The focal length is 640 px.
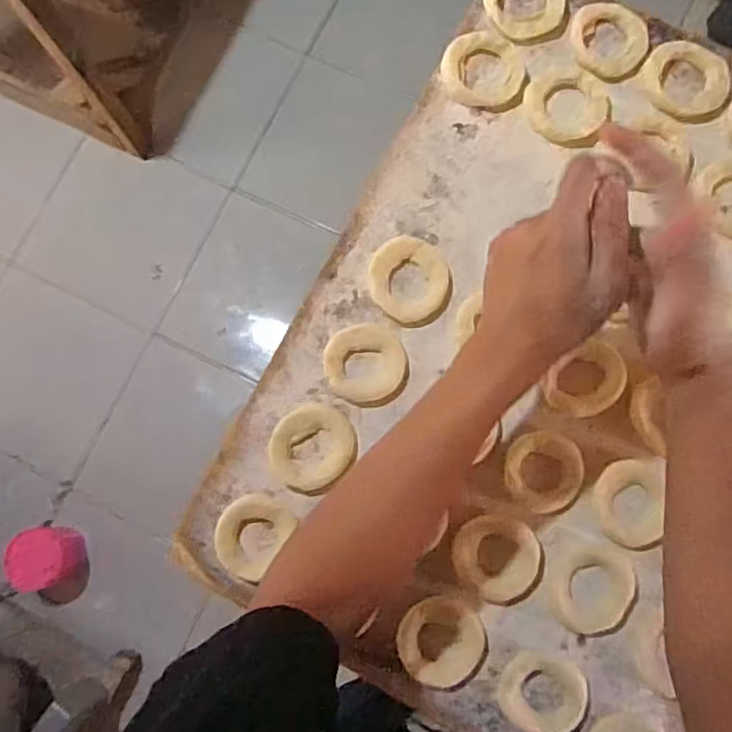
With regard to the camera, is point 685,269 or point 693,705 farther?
point 693,705

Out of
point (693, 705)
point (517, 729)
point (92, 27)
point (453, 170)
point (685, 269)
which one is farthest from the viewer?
point (92, 27)

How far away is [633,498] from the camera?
20.33 inches

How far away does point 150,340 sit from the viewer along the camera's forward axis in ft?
5.040

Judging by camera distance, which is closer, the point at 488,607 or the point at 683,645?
the point at 683,645

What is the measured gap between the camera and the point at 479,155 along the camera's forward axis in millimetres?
556

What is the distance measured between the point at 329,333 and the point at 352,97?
1281 millimetres

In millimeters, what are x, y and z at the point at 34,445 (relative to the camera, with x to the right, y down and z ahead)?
(-754, 181, 1456)

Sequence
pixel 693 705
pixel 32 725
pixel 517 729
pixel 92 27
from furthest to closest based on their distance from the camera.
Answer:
1. pixel 92 27
2. pixel 32 725
3. pixel 517 729
4. pixel 693 705

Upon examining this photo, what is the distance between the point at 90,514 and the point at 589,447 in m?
1.273

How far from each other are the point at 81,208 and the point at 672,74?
4.473 ft

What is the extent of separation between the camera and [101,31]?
144.9 cm

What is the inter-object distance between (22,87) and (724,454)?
5.406ft

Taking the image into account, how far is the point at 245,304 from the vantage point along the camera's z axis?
1.653 meters

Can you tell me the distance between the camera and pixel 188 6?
1513mm

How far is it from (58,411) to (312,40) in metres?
1.093

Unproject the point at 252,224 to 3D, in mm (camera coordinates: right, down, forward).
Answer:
(-292, -364, 1643)

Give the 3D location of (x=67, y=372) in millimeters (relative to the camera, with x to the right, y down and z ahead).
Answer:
(-698, 14, 1496)

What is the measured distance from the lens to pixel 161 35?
1508 mm

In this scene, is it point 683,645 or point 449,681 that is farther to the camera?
point 449,681

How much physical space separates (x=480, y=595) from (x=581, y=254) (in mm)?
277

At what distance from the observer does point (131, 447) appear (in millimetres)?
1500

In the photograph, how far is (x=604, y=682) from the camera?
0.497 meters
